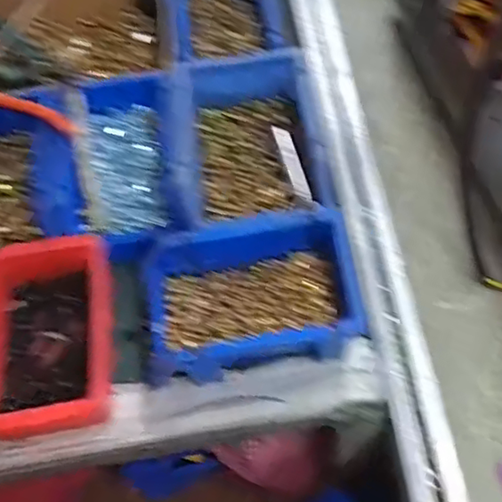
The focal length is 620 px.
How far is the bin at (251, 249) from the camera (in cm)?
49.0
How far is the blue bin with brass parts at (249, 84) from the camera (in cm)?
55.5
